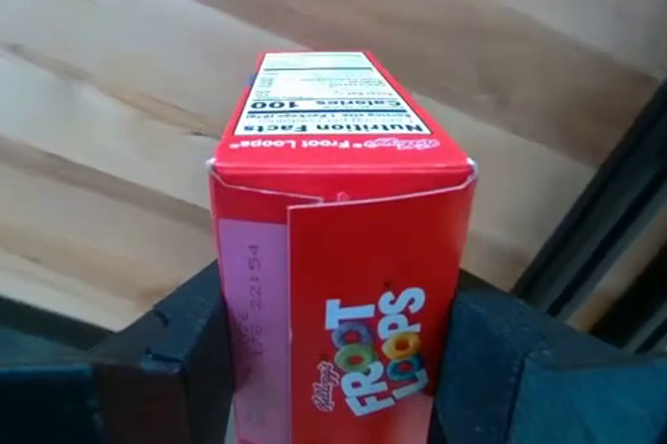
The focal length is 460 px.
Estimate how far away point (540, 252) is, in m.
0.224
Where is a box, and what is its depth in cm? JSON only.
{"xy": [344, 175], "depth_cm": 6.8}
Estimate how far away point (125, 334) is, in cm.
6.6
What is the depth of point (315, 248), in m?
0.072
